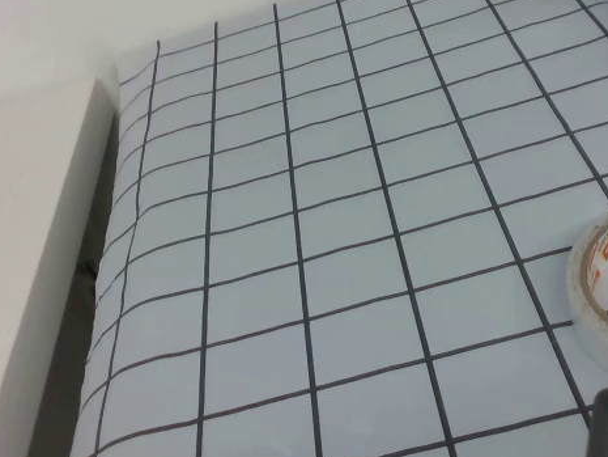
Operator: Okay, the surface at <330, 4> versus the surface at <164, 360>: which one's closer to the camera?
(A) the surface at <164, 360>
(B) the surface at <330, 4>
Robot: A
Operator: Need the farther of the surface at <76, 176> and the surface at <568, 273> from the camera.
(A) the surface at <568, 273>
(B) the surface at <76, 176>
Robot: B
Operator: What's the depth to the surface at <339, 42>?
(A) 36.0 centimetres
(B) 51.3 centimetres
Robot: B
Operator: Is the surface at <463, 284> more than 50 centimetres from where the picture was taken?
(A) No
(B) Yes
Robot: A
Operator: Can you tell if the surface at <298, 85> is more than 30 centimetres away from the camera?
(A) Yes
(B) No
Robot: A
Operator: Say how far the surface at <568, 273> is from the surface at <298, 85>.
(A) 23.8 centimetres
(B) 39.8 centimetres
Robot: A
